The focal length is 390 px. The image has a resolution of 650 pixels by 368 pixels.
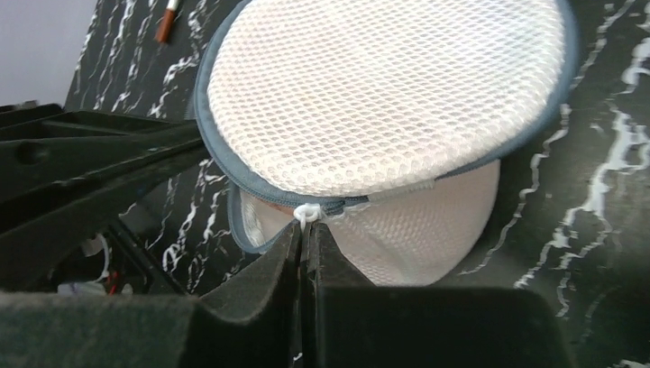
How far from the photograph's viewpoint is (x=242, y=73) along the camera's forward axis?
0.589ft

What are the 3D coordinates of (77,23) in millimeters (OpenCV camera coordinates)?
(-401, -260, 626)

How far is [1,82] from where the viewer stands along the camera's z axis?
59.8 centimetres

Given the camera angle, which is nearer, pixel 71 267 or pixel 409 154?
pixel 409 154

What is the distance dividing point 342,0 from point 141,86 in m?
0.420

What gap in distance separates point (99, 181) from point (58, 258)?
31 millimetres

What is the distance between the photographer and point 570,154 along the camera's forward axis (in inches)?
9.70

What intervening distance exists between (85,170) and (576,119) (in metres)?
0.272

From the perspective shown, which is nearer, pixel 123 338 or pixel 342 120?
pixel 123 338

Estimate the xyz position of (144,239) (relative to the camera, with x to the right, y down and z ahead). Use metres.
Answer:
(-0.226, 0.069, 0.487)

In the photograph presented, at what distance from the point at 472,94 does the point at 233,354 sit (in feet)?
0.446

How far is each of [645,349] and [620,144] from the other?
0.118m

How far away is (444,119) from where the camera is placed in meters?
0.146

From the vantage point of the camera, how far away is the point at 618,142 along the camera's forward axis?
23.3cm

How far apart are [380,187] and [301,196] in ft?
0.098

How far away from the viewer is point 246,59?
18.3 cm

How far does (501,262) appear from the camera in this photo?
26.3 cm

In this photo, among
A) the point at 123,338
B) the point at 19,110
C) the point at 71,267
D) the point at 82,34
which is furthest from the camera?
the point at 82,34

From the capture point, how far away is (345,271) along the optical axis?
3.63 inches

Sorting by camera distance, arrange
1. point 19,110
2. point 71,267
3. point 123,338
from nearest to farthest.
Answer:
point 123,338 < point 19,110 < point 71,267

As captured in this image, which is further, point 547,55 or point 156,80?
point 156,80

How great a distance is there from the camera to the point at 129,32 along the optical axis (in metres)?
0.546

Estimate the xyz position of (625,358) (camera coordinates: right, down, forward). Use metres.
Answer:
(0.173, 0.101, 0.223)
